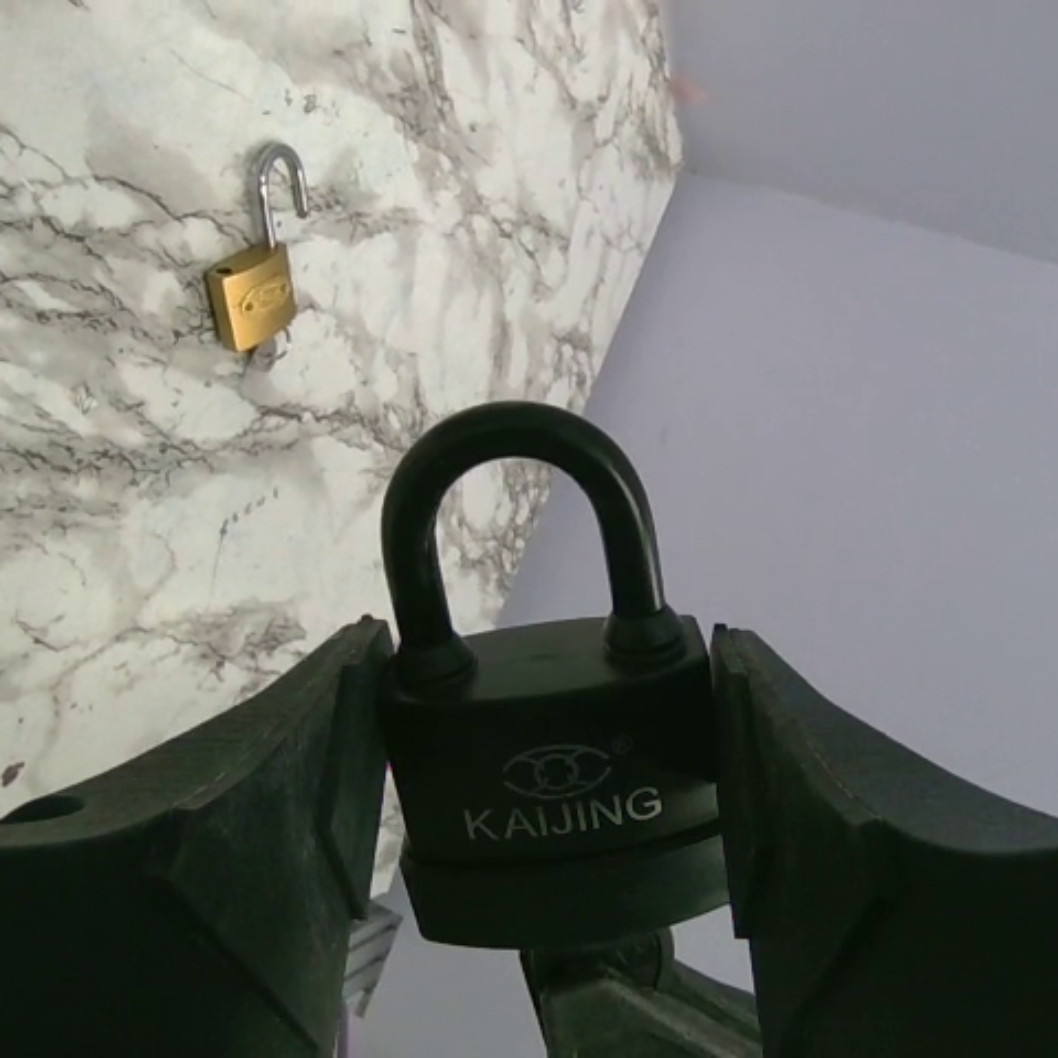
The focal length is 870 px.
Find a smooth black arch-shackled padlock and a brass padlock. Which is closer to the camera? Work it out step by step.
Smooth black arch-shackled padlock: pixel (549, 748), depth ≈ 13.4 cm
Brass padlock: pixel (250, 285), depth ≈ 32.4 cm
Comparison: 13.4 < 32.4
Answer: smooth black arch-shackled padlock
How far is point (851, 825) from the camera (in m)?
0.069
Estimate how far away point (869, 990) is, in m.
0.067
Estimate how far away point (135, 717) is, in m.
0.365
